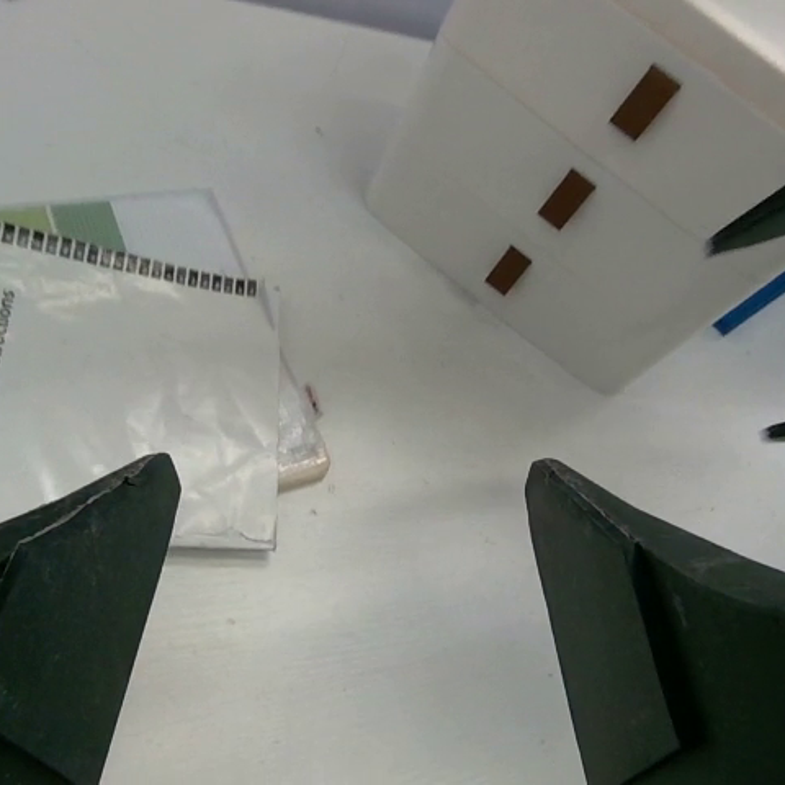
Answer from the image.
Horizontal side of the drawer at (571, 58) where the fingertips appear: left
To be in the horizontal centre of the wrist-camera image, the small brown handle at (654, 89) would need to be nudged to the left.
